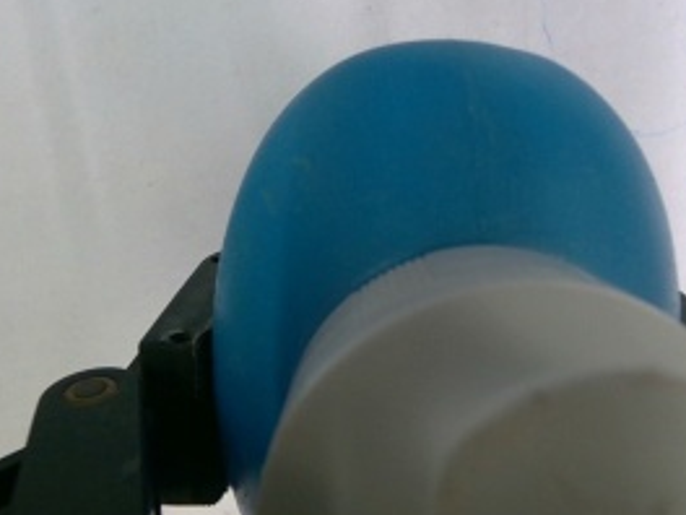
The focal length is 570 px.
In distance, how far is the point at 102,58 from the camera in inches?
8.26

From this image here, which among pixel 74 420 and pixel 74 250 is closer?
pixel 74 420

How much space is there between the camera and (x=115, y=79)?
21.1 cm

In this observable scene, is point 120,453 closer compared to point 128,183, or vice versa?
point 120,453

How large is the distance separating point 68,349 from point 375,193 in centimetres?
19.2

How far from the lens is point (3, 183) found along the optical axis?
0.220 metres

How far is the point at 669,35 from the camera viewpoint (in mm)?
202

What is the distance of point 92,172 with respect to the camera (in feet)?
0.716

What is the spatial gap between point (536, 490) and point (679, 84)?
8.13 inches

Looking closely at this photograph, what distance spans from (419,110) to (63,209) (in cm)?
17.9

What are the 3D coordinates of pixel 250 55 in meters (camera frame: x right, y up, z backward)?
(-0.034, 0.074, -0.209)

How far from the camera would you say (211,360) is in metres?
0.098

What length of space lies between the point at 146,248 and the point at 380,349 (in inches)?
7.11

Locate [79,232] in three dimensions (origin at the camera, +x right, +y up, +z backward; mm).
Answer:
(-102, 10, -223)

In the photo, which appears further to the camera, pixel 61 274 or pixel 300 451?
pixel 61 274

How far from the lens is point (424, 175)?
8.6cm

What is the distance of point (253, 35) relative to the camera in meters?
0.207

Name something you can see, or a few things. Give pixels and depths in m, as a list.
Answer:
- white cap [536,420]: 0.054 m
- blue bottle [435,201]: 0.085 m
